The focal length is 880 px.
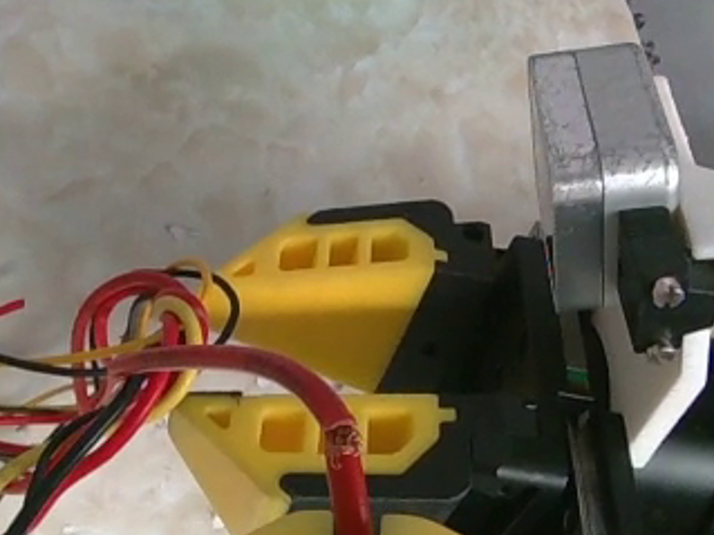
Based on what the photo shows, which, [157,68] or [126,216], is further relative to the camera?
[157,68]

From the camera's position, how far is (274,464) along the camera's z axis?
18.3 centimetres

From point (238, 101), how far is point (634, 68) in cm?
25.9

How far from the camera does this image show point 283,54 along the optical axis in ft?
1.398

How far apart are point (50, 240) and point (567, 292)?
222 mm

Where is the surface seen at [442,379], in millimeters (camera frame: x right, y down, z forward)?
(24, 31, 248)

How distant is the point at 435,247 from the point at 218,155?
19.0cm

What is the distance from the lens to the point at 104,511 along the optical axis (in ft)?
1.052

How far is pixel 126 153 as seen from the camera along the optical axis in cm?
36.0

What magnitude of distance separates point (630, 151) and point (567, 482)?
0.070 m

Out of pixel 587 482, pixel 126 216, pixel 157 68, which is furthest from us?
pixel 157 68

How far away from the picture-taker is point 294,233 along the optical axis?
229mm

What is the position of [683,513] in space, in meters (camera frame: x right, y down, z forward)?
(0.077, 0.058, 0.209)

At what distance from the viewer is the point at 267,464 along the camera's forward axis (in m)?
0.182

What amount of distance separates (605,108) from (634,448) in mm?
75

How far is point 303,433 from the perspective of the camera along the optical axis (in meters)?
0.190

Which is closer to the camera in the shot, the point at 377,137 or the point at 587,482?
the point at 587,482

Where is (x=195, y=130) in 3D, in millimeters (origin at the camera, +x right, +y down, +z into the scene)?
(-70, -60, 384)

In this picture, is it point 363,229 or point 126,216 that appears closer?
point 363,229

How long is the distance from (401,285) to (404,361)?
31 millimetres

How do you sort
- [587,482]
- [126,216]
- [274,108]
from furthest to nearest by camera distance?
[274,108], [126,216], [587,482]

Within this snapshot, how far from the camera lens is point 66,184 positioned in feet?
1.114

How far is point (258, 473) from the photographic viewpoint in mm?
181
